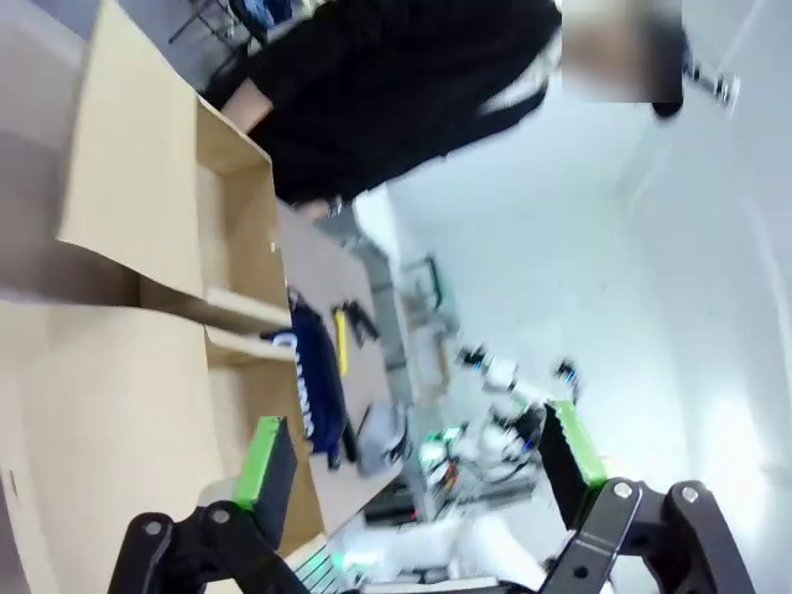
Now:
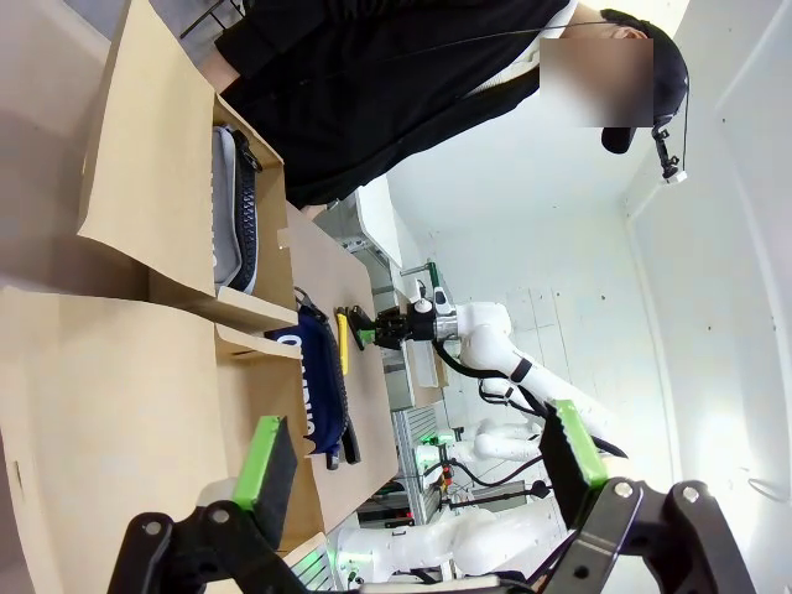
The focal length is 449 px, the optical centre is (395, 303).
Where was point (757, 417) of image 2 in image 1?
[762, 402]
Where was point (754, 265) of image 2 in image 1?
[753, 249]
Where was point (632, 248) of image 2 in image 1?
[631, 236]
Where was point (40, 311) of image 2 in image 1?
[28, 320]
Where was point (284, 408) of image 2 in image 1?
[282, 409]
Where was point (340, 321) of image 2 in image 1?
[338, 320]
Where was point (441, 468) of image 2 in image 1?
[445, 466]
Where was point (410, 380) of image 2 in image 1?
[412, 377]
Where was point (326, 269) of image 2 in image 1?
[321, 268]
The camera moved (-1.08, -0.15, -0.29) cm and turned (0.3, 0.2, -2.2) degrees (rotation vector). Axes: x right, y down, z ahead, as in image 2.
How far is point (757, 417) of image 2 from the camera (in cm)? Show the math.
Same point in image 1: (762, 402)
Lens distortion: too large to triangulate
Depth ≈ 194.8 cm
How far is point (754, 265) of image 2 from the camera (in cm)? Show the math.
Same point in image 1: (753, 249)
Lens distortion: too large to triangulate
Depth ≈ 194.7 cm
